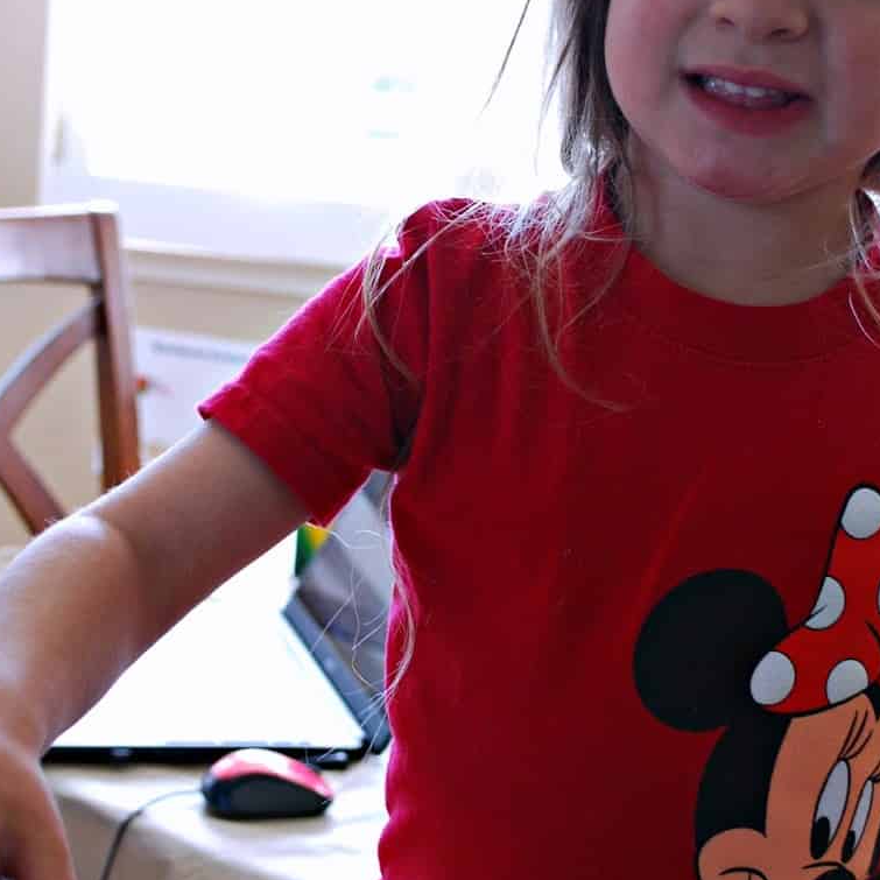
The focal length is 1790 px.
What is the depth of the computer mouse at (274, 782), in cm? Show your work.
Endpoints: (200, 789), (332, 789)
True size ≈ 9.4 cm
Size in the image = 332 - 200 = 132 px
Depth = focal length * true size / size in the image = 1790 * 9.4 / 132 = 127.5 cm
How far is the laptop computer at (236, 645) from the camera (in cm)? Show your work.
Endpoints: (49, 764), (387, 507)
True size ≈ 35.7 cm
Size in the image = sqrt((387 - 49)^2 + (764 - 507)^2) = 425 px
Depth = focal length * true size / size in the image = 1790 * 35.7 / 425 = 150.4 cm
